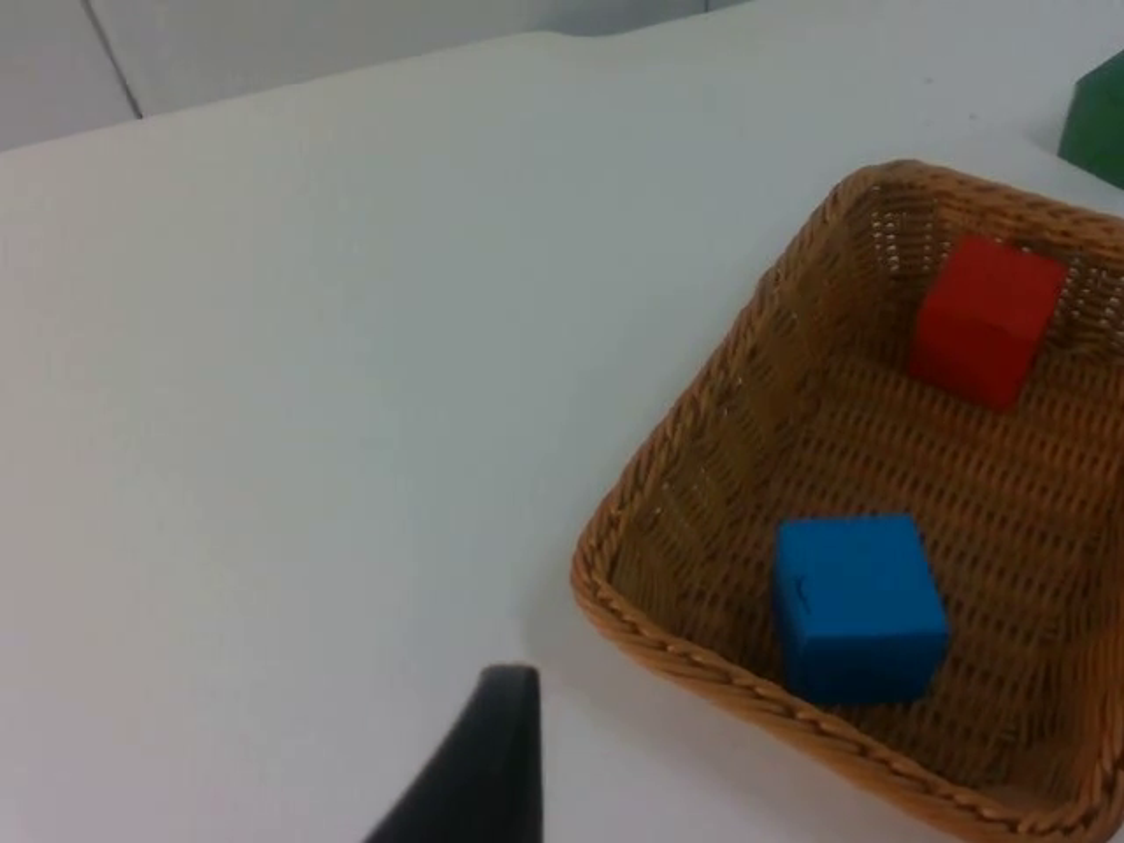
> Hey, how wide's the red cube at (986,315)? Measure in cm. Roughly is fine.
5 cm
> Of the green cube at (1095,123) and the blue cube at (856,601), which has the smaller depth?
the blue cube
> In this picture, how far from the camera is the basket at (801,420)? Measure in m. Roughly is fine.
0.50 m
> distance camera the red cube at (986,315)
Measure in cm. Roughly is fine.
46 cm
